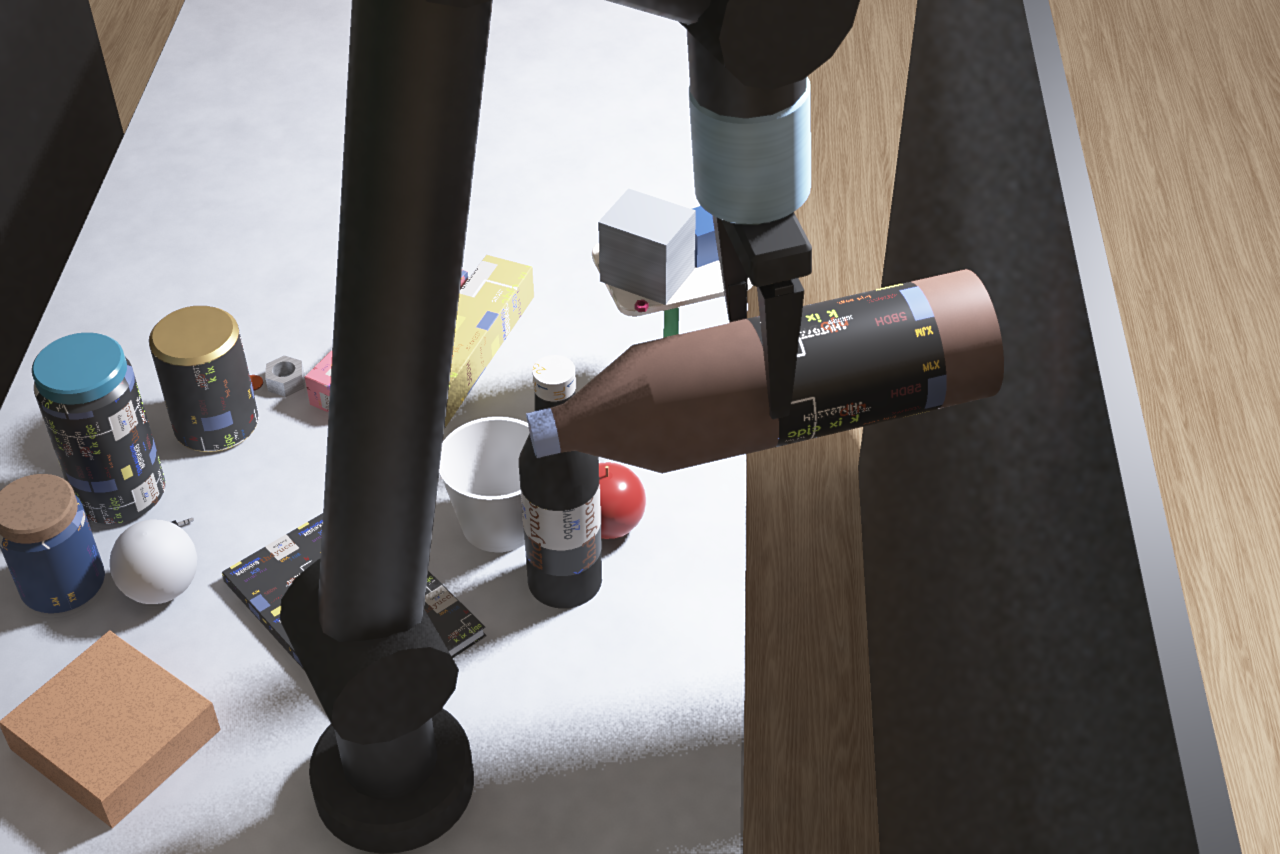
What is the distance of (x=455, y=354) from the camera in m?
1.49

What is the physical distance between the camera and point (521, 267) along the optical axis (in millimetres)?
1577

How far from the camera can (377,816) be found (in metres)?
1.17

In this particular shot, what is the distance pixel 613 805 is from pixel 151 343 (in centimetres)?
54.7

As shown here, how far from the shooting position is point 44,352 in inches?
52.25

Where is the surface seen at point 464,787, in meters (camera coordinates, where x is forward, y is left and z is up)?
(1.191, 0.123, -0.253)

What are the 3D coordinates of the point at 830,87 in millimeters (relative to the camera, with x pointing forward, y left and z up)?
(3356, -377, 672)

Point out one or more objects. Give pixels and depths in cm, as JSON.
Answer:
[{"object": "block", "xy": [646, 246], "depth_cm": 132.7}, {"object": "nut", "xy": [284, 369], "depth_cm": 152.7}]

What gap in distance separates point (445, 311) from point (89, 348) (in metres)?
0.53

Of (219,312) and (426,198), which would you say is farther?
(219,312)

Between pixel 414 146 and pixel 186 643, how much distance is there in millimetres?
624

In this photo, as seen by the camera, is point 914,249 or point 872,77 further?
point 872,77

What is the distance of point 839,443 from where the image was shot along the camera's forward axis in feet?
8.73

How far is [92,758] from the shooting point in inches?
47.27

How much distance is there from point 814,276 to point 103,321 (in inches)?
62.63

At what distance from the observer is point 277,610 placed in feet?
4.35

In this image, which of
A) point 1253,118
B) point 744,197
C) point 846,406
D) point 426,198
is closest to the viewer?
point 426,198

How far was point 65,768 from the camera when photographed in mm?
1195
